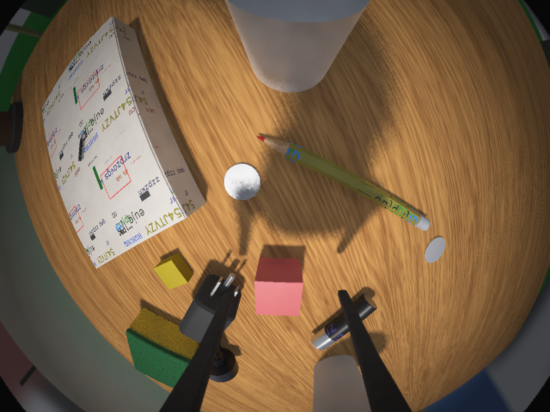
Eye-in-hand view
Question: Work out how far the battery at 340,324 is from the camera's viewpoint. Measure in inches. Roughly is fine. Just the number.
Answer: 6

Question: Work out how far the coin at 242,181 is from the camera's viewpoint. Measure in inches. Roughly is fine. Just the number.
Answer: 5

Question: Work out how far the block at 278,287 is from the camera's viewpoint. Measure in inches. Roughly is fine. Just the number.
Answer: 4

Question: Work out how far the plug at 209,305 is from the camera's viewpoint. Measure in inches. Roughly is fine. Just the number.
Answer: 5

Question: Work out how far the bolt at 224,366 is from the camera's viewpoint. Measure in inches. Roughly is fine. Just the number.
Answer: 6

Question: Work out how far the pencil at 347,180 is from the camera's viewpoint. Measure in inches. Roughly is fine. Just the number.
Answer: 5

